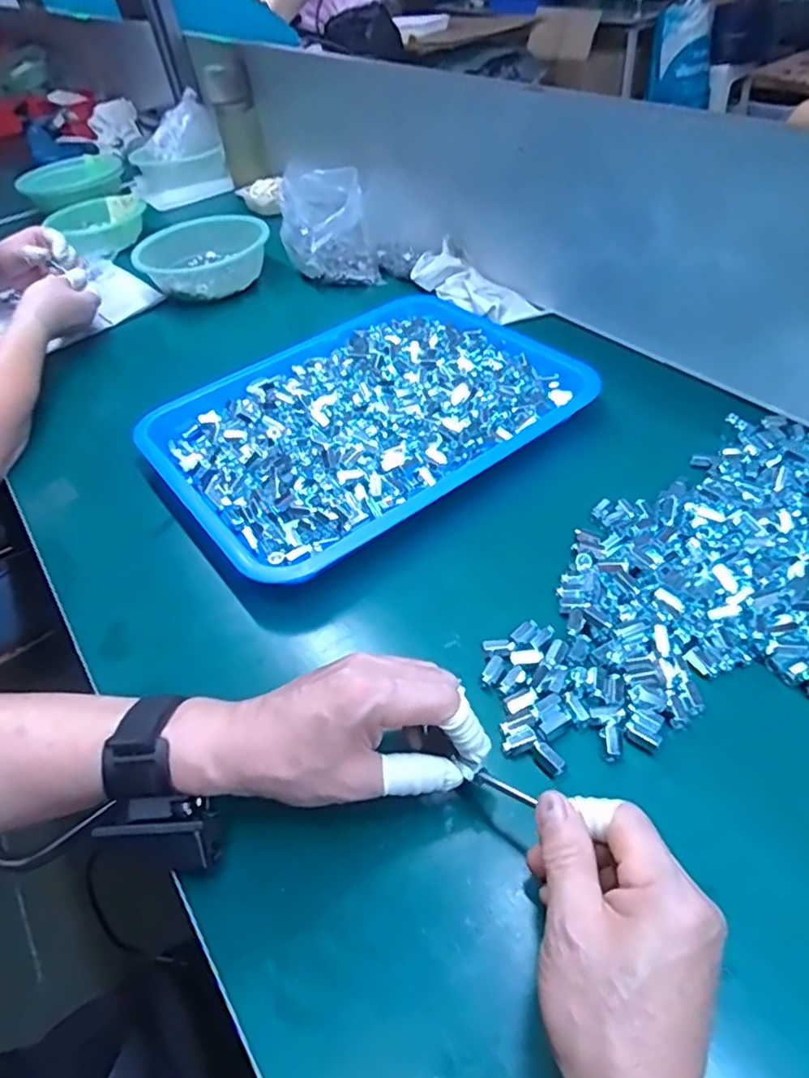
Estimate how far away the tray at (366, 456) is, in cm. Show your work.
Edges: (217, 550), (547, 345)
Physical span ~ 38.2 cm
Span in pixels = sqrt((547 - 217)**2 + (550 - 345)**2) = 388 px
Focal length ~ 630 px
Distance = focal length * physical span / span in pixels = 630 * 38.2 / 388 = 62.0 cm
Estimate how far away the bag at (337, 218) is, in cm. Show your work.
Edges: (309, 167), (337, 284)
Physical span ~ 16.4 cm
Span in pixels = sqrt((337 - 309)**2 + (284 - 167)**2) = 120 px
Distance = focal length * physical span / span in pixels = 630 * 16.4 / 120 = 86.1 cm
